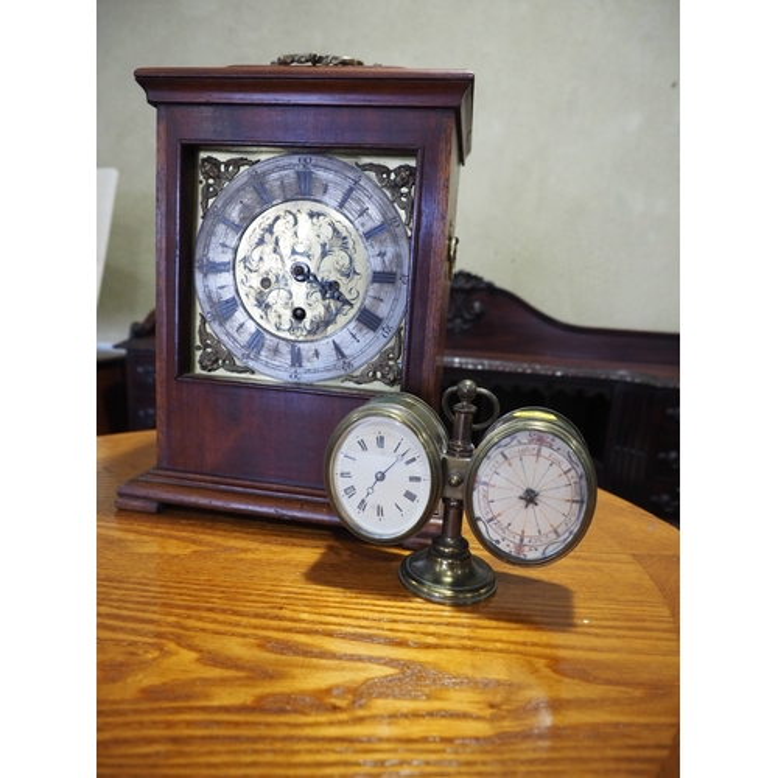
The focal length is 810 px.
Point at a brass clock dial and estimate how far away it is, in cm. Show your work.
Position in the image: (302, 268)
Edges: (290, 154), (315, 381)
Size in the image = sqrt((315 - 290)^2 + (381 - 154)^2) = 228 px
Actual size: about 16.2 cm
Distance = focal length * actual size / size in the image = 810 * 16.2 / 228 = 57.6 cm
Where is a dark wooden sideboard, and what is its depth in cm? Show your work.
Position in the image: (537, 374)
Edges: (136, 327), (677, 406)
Size in the image = sqrt((677 - 136)^2 + (406 - 327)^2) = 547 px
Actual size: about 84.4 cm
Distance = focal length * actual size / size in the image = 810 * 84.4 / 547 = 125.0 cm
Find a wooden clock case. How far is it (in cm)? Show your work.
Position in the image: (285, 417)
Edges: (217, 508), (347, 69)
Size in the image = sqrt((347 - 217)^2 + (508 - 69)^2) = 458 px
Actual size: about 32.6 cm
Distance = focal length * actual size / size in the image = 810 * 32.6 / 458 = 57.7 cm
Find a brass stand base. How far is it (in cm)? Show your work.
Position in the image: (447, 573)
Edges: (400, 565), (495, 582)
Size in the image = sqrt((495 - 400)^2 + (582 - 565)^2) = 97 px
Actual size: about 6.1 cm
Distance = focal length * actual size / size in the image = 810 * 6.1 / 97 = 50.9 cm
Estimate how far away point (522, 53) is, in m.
1.34
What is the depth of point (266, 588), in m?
0.51
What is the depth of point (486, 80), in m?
1.35
